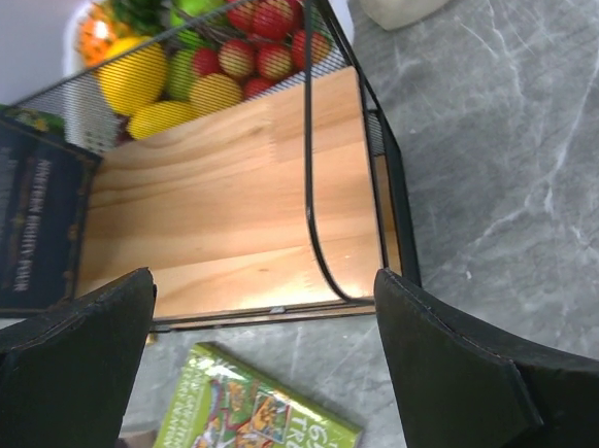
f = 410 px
<question>Closer to the gripper's fingertips: the green book near column 233, row 422 or the white fruit basket near column 91, row 124?</question>
<answer>green book</answer>
<question>If someone slid the dark blue book near column 13, row 182 over to the green book near column 233, row 422, would it travel up or down in the frame?</question>
<answer>down</answer>
<question>In this photo, is the gripper on the right or the left side of the dark blue book near column 13, row 182?</question>
<answer>right</answer>
<question>Camera-relative depth: does the dark blue book near column 13, row 182 move closer or farther to get to the white fruit basket near column 91, row 124?</question>
<answer>farther</answer>
